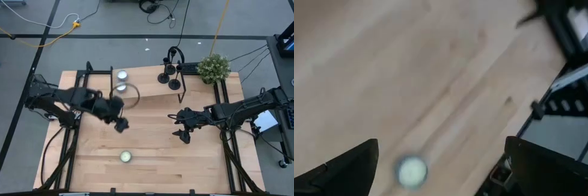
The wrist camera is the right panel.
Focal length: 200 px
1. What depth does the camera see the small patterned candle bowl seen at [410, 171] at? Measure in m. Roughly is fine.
The small patterned candle bowl seen at [410, 171] sits about 0.35 metres away.
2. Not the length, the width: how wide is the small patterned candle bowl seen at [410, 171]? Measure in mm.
Something like 62 millimetres.
